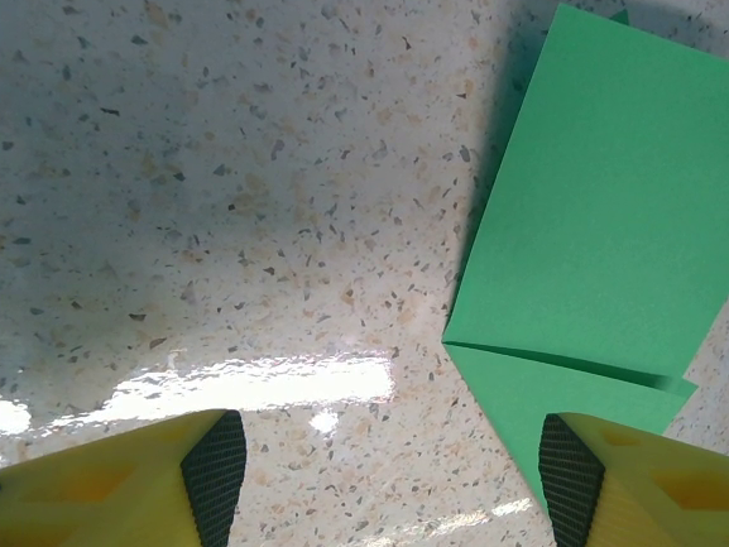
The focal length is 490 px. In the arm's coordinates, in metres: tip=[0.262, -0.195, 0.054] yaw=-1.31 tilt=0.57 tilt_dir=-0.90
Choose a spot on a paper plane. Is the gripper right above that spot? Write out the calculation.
Paper plane: pixel (612, 229)
Spot straight below the gripper: (306, 344)
Error right in the image ≈ 0.091 m
Error up in the image ≈ 0.026 m
Image right, in the arm's axes = (cos(yaw), sin(yaw)) = (cos(-1.31), sin(-1.31)) = (0.258, -0.966)
Image up, in the arm's axes = (-sin(yaw), cos(yaw)) = (0.966, 0.258)
Move = error right × image right + error up × image up = 0.091 × (0.258, -0.966) + 0.026 × (0.966, 0.258) = (0.049, -0.081) m
Goal = tip + move = (0.262, -0.195) + (0.049, -0.081) = (0.311, -0.276) m
Length of the move = √(0.049² + (-0.081)²) = 0.095 m
Lined up (within 0.02 m)? 0.095 ≥ 0.02, so no
